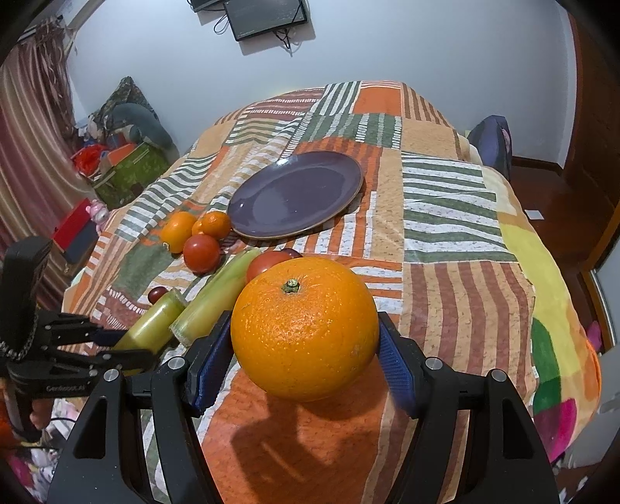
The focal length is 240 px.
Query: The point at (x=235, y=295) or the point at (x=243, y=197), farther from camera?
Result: the point at (x=243, y=197)
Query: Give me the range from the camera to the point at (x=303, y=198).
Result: 31.5 centimetres
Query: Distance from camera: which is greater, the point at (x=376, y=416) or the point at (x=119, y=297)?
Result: the point at (x=119, y=297)
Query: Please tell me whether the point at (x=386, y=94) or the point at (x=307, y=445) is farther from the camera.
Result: the point at (x=386, y=94)
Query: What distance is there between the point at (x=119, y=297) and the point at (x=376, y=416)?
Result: 32.6 centimetres
